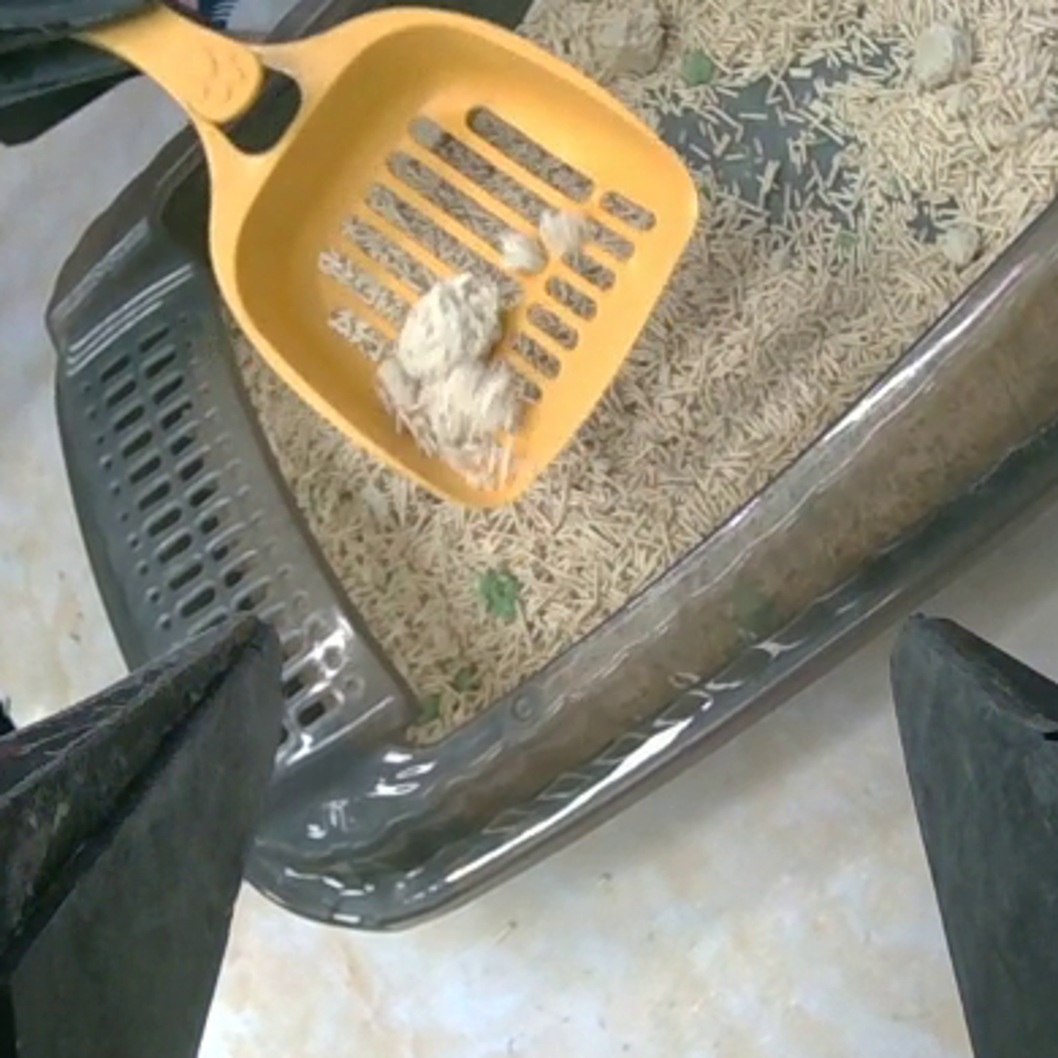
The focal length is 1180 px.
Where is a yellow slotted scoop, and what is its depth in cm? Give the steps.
Position in the image: (419, 136)
Opposite edges: (250, 338), (487, 21)
Span in the image = sqrt((487 - 250)**2 + (338 - 21)**2) = 396 px
Physical span ~ 9.9 cm
Distance from the camera = focal length * physical span / span in the image = 1180 * 9.9 / 396 = 29.5 cm
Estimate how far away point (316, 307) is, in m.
0.309
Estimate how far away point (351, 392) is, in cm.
30.1
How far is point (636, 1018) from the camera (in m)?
0.328
